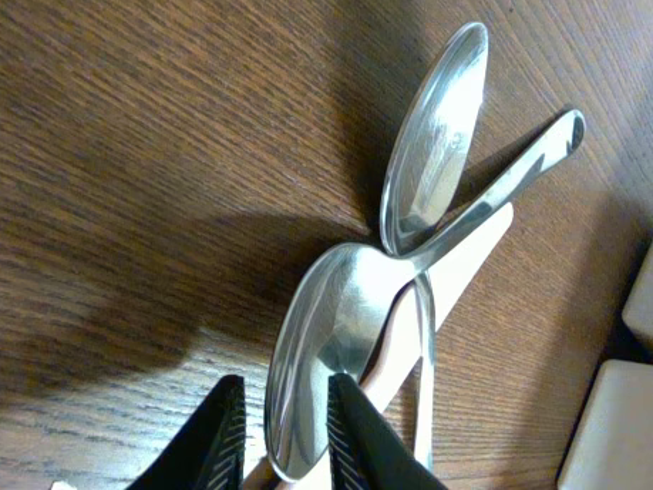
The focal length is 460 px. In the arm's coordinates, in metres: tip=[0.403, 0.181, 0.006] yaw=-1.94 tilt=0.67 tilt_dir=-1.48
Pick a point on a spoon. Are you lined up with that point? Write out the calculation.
Spoon: pixel (356, 277)
Where the gripper would land if lowered straight down: (268, 385)
Error right in the picture ≈ 0.031 m
Error up in the picture ≈ 0.019 m
Picture right, in the arm's axes = (cos(yaw), sin(yaw)) = (cos(-1.94), sin(-1.94)) = (-0.361, -0.933)
Picture up, in the arm's axes = (-sin(yaw), cos(yaw)) = (0.933, -0.361)
Move = error right * picture right + error up * picture up = 0.031 * (-0.361, -0.933) + 0.019 * (0.933, -0.361) = (0.007, -0.036) m
New position = tip + move = (0.403, 0.181) + (0.007, -0.036) = (0.410, 0.145) m
Distance to move = sqrt(0.007^2 + (-0.036)^2) = 0.037 m
Lined up (within 0.02 m)? 0.037 >= 0.02, so no
